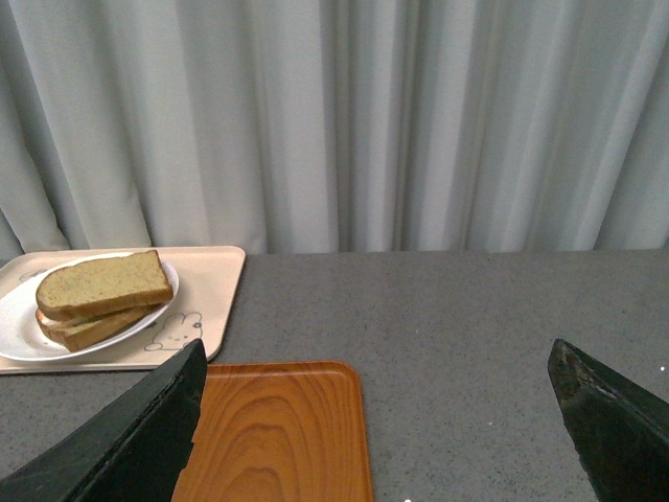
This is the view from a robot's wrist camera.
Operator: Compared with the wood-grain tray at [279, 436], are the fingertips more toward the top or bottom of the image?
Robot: top
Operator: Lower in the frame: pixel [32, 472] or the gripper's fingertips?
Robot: pixel [32, 472]
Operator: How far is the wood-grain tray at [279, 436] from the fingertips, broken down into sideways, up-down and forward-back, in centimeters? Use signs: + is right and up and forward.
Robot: -6.2, -28.1, 18.3
